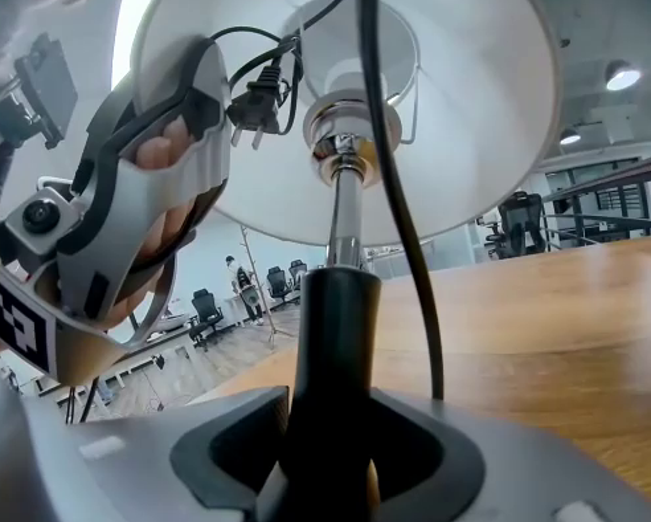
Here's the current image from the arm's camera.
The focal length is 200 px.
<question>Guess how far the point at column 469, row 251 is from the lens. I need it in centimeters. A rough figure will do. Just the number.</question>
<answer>333</answer>
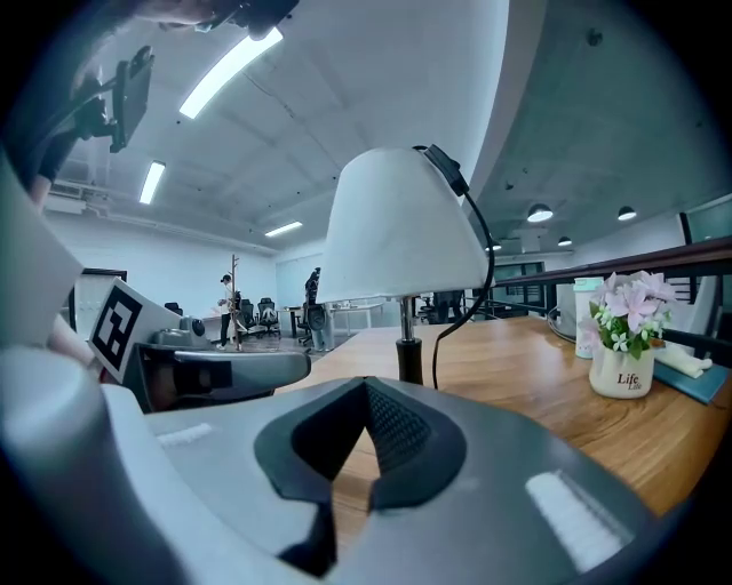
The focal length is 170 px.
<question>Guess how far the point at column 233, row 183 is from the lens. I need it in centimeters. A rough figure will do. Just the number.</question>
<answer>283</answer>
